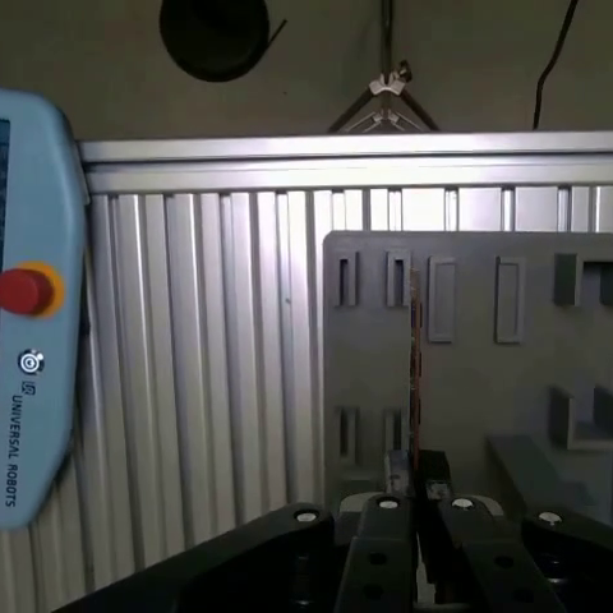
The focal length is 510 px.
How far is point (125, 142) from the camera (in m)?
0.347
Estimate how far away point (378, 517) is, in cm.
10.9
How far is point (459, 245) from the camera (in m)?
0.343
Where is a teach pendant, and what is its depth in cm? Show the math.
Position in the image: (12, 318)
Edge pixels: (24, 93), (24, 524)
Span in the image = 524 − 93 = 431 px
Real span ≈ 28.7 cm
Distance from the camera = focal length × real span ÷ span in the image = 510 × 28.7 ÷ 431 = 34.0 cm
